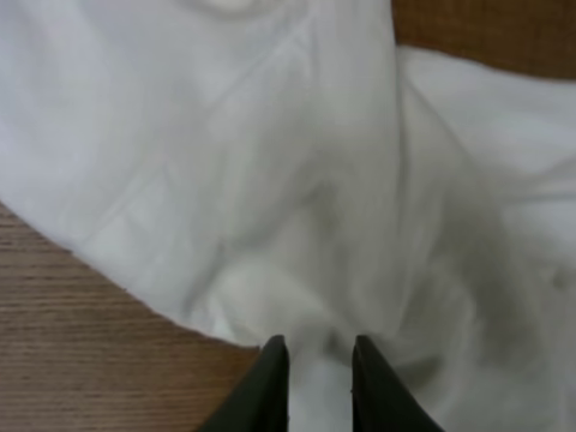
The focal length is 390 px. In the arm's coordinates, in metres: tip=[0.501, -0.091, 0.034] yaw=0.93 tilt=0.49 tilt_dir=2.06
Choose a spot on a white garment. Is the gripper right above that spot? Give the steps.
White garment: pixel (217, 138)
Where the gripper would land: (298, 319)
Error right in the picture ≈ -0.026 m
Error up in the picture ≈ 0.058 m
Picture right, in the arm's axes = (cos(yaw), sin(yaw)) = (cos(0.93), sin(0.93)) = (0.598, 0.802)
Picture up, in the arm's axes = (-sin(yaw), cos(yaw)) = (-0.802, 0.598)
Move = error right × picture right + error up × picture up = -0.026 × (0.598, 0.802) + 0.058 × (-0.802, 0.598) = (-0.062, 0.014) m
Goal = tip + move = (0.501, -0.091) + (-0.062, 0.014) = (0.439, -0.077) m
Length of the move = √((-0.062)² + 0.014²) = 0.064 m
Lined up (within 0.02 m)? 0.064 ≥ 0.02, so no
